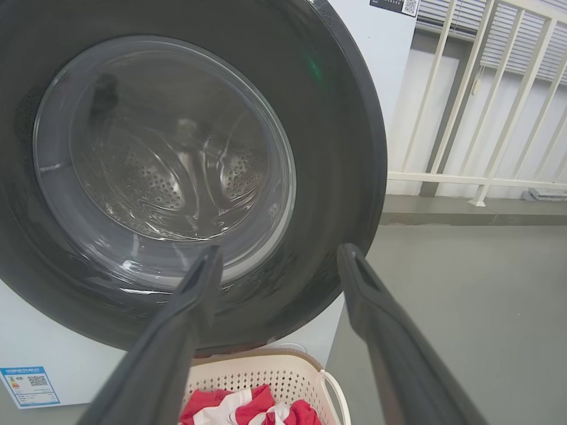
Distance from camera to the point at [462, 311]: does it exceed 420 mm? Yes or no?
Yes.
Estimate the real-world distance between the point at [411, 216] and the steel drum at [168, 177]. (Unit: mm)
Approximately 1306 mm.
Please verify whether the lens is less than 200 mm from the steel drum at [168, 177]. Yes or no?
No.
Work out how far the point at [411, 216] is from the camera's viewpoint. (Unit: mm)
Approximately 1432 mm.
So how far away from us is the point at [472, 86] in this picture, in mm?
Approximately 1384 mm.
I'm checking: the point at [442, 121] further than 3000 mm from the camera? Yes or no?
No.
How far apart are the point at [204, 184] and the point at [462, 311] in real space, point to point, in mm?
Approximately 880 mm.
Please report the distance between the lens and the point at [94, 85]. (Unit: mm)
Approximately 303 mm.
